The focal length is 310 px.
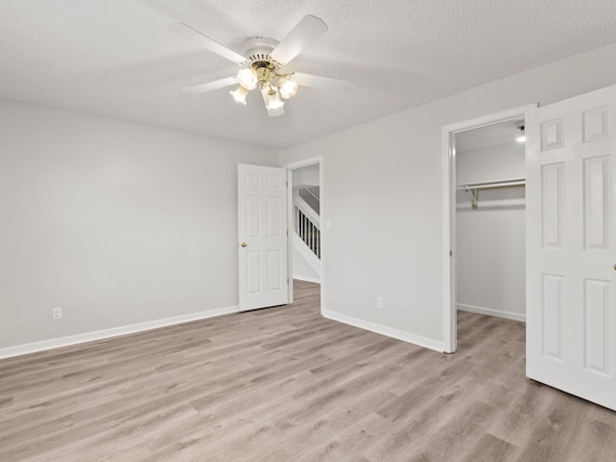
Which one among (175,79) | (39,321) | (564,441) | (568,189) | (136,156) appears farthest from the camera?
(136,156)

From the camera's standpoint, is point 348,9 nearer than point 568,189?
Yes

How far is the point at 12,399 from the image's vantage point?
2.23 metres

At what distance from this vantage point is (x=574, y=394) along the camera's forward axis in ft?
7.29

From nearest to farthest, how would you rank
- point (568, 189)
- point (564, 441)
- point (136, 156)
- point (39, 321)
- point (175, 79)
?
point (564, 441), point (568, 189), point (175, 79), point (39, 321), point (136, 156)

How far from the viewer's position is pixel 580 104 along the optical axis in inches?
85.5

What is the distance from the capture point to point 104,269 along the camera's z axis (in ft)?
11.5

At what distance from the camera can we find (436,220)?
3.15 meters

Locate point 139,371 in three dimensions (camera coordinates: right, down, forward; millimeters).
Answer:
(-1449, 1206, 2674)

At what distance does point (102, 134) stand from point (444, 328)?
4179mm

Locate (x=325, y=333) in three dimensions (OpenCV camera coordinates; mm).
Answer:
(197, 1185, 3631)

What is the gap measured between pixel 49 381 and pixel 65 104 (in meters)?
2.58

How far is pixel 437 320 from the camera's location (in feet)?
10.3

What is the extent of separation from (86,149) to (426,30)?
3.48 metres

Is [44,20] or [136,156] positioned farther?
[136,156]

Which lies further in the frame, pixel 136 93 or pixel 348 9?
pixel 136 93

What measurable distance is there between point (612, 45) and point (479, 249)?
9.23 ft

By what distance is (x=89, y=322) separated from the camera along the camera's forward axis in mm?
3407

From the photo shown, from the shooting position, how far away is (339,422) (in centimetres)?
197

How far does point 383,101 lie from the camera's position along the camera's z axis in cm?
316

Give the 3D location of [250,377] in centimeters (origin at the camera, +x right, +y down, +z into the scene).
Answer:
(-47, 120, 257)

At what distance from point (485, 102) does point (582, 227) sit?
1336mm

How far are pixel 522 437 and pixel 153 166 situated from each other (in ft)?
13.9
